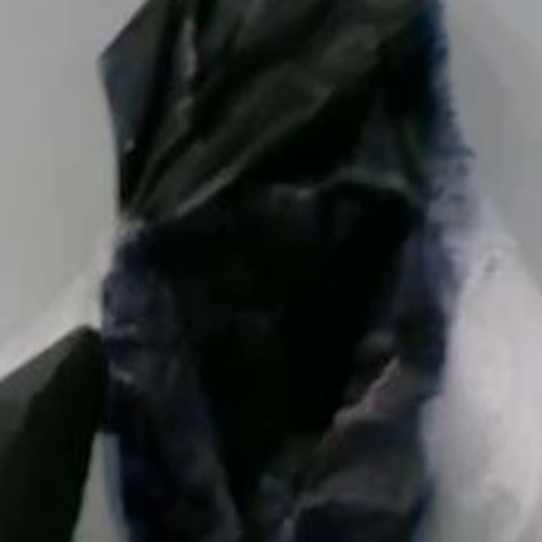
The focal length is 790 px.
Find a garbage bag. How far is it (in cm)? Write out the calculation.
Pixel: (292, 162)
Edge pixels: (114, 251), (446, 251)
Size in pixels = 446 - 114 = 332 px
Actual size ≈ 6.2 cm
Depth = focal length × actual size / size in pixels = 790 × 6.2 / 332 = 14.8 cm
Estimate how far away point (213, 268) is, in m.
0.14
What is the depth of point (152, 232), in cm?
14.6
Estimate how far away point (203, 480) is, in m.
0.14
